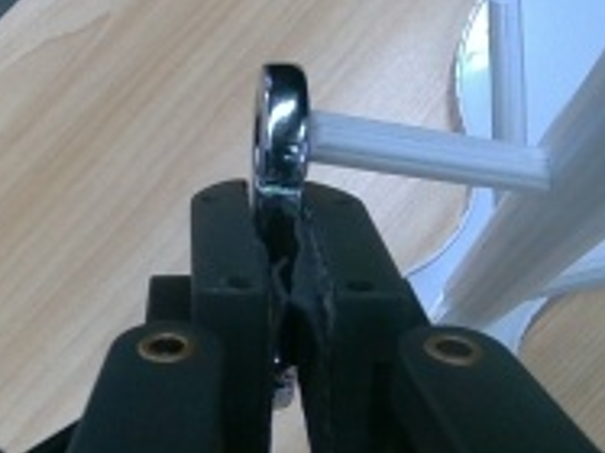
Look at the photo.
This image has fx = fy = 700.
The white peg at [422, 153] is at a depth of 0.11m.
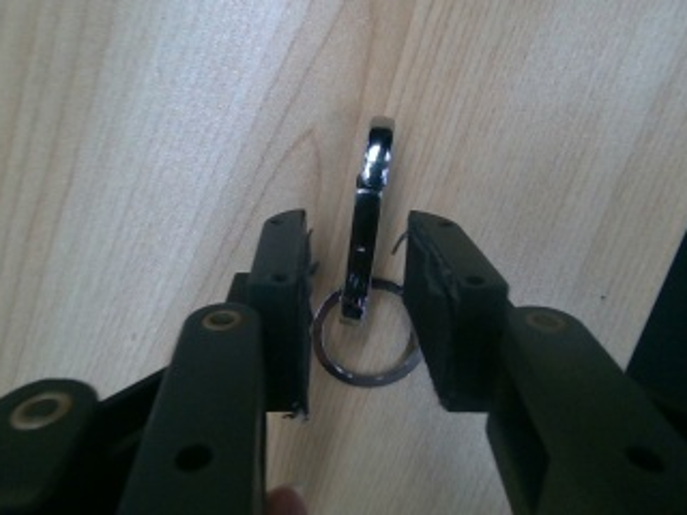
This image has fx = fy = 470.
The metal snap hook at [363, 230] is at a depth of 0.10m.
